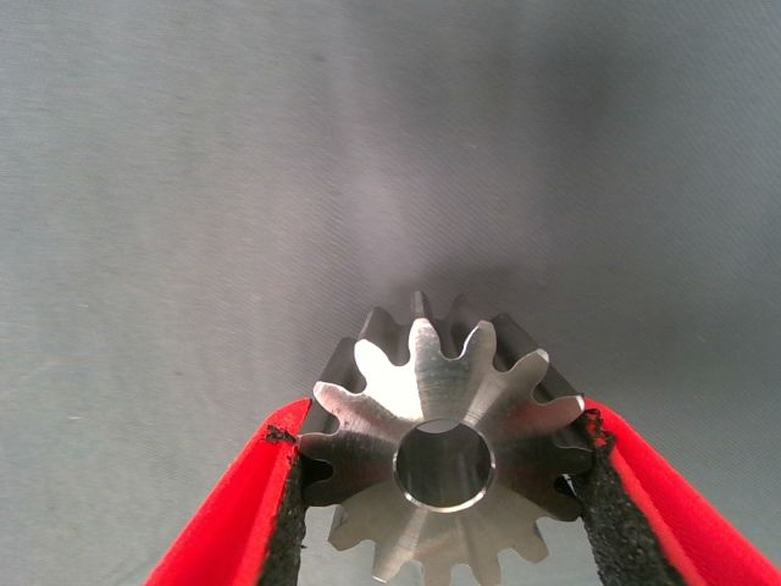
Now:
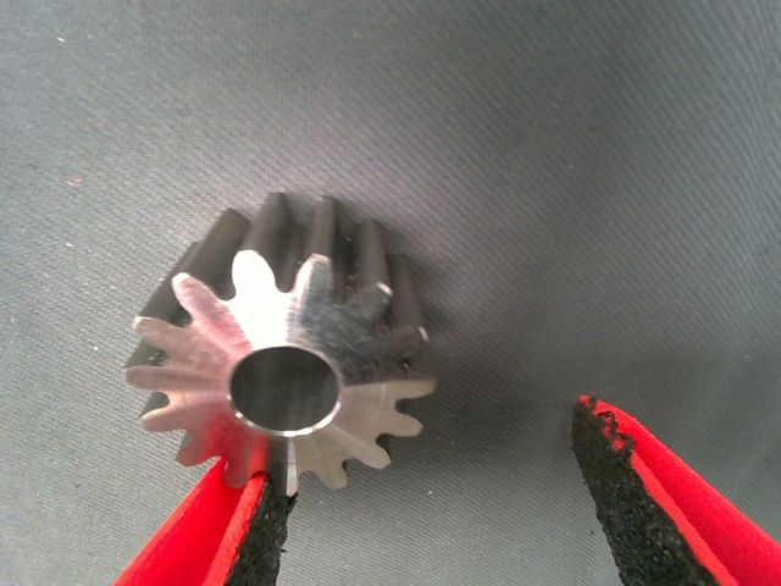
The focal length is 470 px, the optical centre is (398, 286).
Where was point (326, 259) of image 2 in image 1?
moved
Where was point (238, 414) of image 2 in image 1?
moved
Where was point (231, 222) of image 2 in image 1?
moved
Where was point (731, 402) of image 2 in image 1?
out of view
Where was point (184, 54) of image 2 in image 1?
out of view
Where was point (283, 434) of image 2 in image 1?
moved
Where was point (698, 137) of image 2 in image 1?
out of view
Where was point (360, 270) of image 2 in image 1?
moved
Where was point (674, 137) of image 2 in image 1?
out of view
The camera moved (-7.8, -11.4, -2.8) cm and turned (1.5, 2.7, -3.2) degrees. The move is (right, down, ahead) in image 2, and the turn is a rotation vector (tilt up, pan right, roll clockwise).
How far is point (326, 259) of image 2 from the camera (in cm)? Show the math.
Match in image 1: it moved, so can't triangulate
Depth: about 6.0 cm
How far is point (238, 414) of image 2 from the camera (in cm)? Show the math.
Match in image 1: it moved, so can't triangulate
Depth: about 6.9 cm
